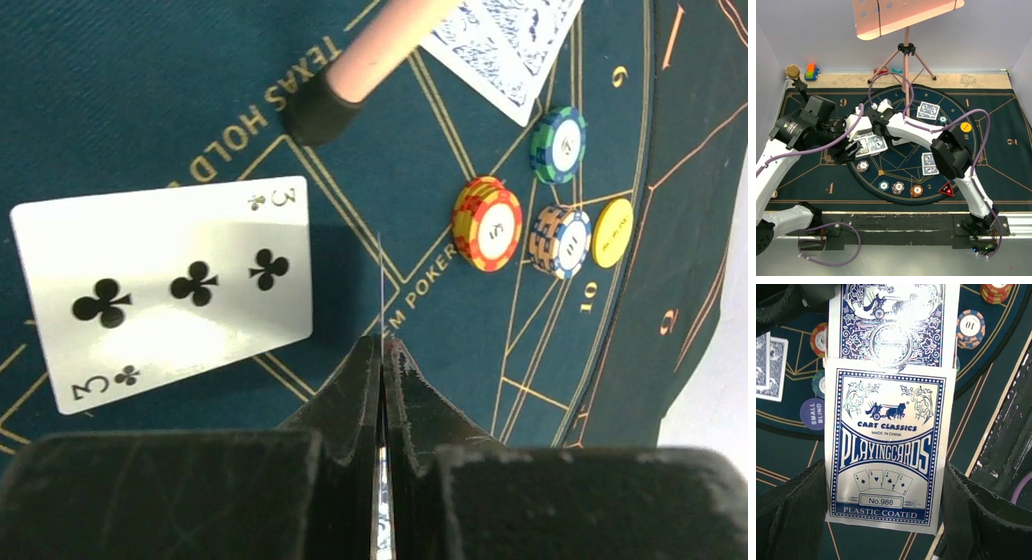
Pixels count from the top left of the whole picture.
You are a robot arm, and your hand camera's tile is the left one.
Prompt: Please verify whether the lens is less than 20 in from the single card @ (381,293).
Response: Yes.

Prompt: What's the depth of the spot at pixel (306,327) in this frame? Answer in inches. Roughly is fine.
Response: ~8 in.

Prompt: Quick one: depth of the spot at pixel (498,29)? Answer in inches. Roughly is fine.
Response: ~9 in.

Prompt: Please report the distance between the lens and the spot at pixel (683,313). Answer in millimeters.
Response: ~510 mm.

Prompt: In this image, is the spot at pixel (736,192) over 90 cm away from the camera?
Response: No.

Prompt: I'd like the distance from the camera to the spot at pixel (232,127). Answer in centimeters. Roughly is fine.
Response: ~16 cm.

